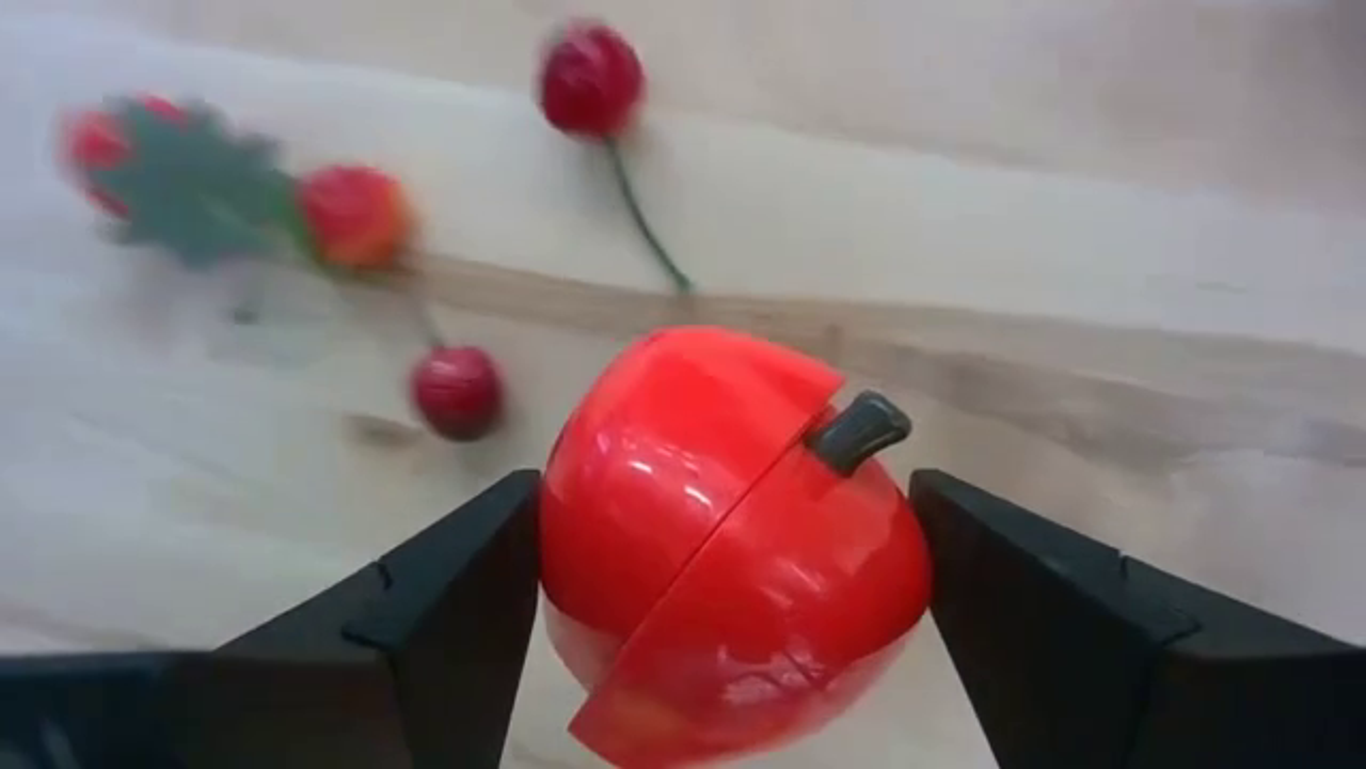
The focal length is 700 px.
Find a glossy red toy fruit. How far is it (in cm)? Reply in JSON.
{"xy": [737, 554], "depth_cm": 8.3}
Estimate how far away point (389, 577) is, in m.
0.070
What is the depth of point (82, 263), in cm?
19.3
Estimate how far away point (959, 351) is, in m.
0.159
